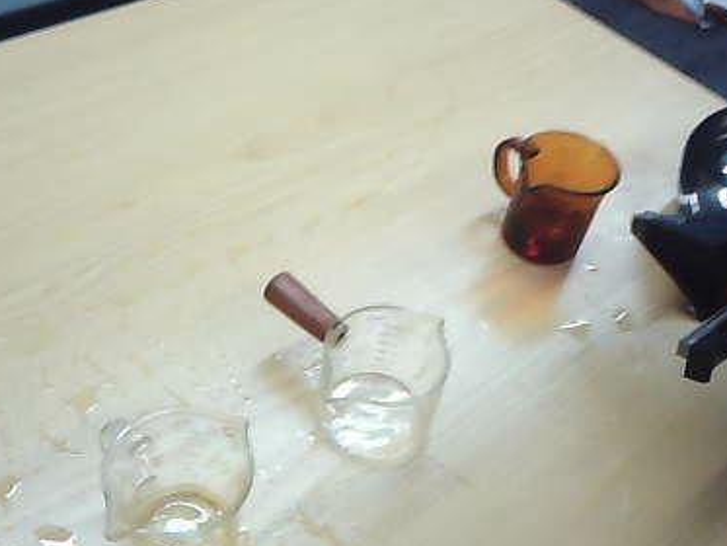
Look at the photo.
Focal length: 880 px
Operator: How far off is the point at (115,178) from whoever took this picture, in m?
Robot: 0.551 m
Operator: Which is farther out, the point at (108,162) or the point at (57,334)?
Robot: the point at (108,162)
Operator: Distance of the point at (174,6) relative to the point at (460,215), in m?
Robot: 0.295 m
Operator: For my depth test, please say which of the point at (677,297) and the point at (174,6) is the farther object.
Robot: the point at (174,6)
